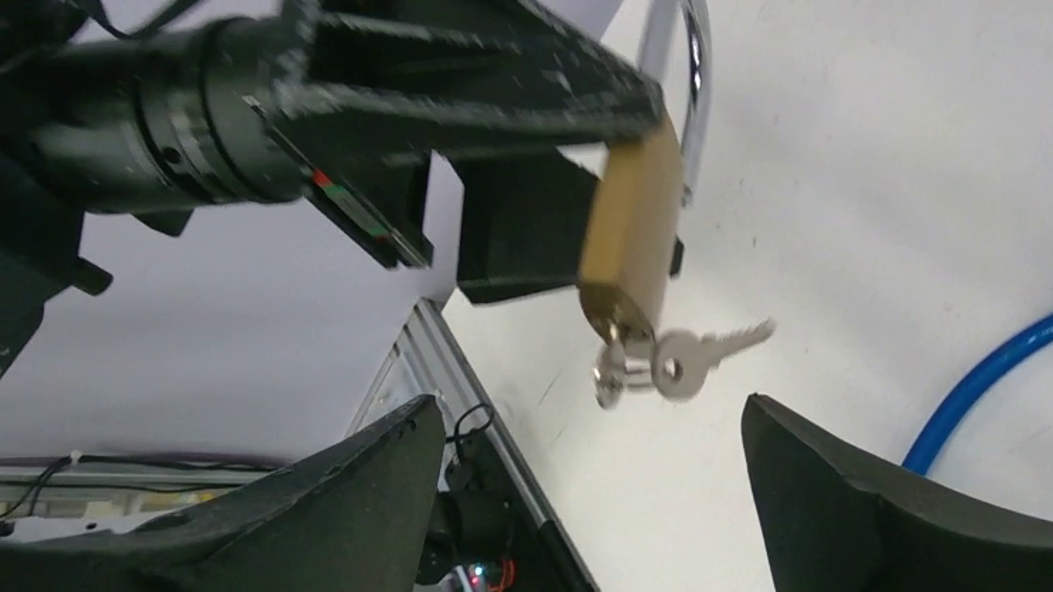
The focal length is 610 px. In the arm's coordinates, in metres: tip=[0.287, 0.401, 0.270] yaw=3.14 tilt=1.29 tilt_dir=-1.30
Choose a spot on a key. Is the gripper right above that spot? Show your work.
Key: at (688, 354)
Where the gripper would land: (921, 470)
Gap right in the picture ≈ 0.024 m (measured parallel to the ground, though from here the point appears left of the landing spot)
Gap up in the picture ≈ 0.010 m
Picture right, in the arm's axes = (cos(yaw), sin(yaw)) = (cos(3.14), sin(3.14)) = (-1.000, 0.002)
Picture up, in the arm's axes = (-sin(yaw), cos(yaw)) = (-0.002, -1.000)
Move = gap right × picture right + gap up × picture up = 0.024 × (-1.000, 0.002) + 0.010 × (-0.002, -1.000) = (-0.024, -0.010) m
Target = tip + move = (0.287, 0.401) + (-0.024, -0.010) = (0.263, 0.391) m
Distance to move = √((-0.024)² + (-0.010)²) = 0.026 m
Lined up (within 0.02 m)? 0.026 ≥ 0.02, so no
